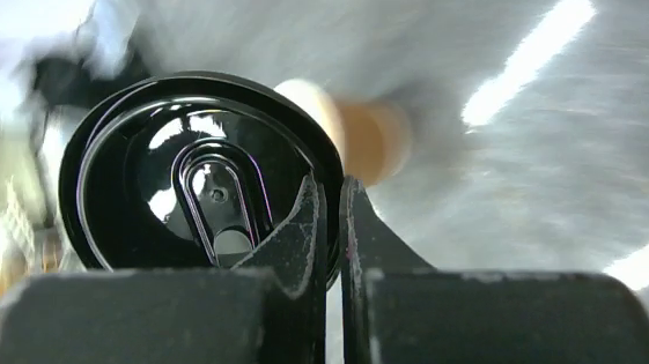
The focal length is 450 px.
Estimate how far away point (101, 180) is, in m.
0.151
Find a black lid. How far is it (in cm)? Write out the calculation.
Location: (184, 170)
Endpoints: (62, 168), (342, 176)
Apparent span = √((342 - 62)² + (176 - 168)²) = 280 px
Real span ≈ 9.4 cm
Distance = focal length × real span / apparent span = 450 × 9.4 / 280 = 15.1 cm
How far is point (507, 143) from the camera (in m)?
0.294
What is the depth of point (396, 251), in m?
0.086
